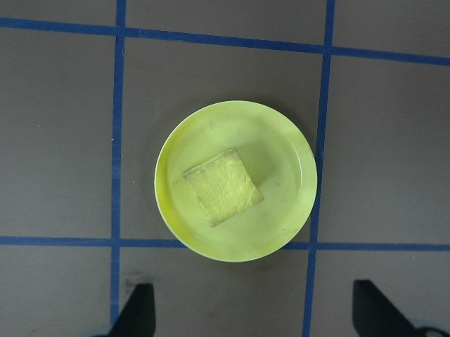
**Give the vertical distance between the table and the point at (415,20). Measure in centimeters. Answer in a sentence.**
The point at (415,20) is 0.0 cm above the table.

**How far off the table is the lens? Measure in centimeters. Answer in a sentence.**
The lens's height over the table is 37.9 cm.

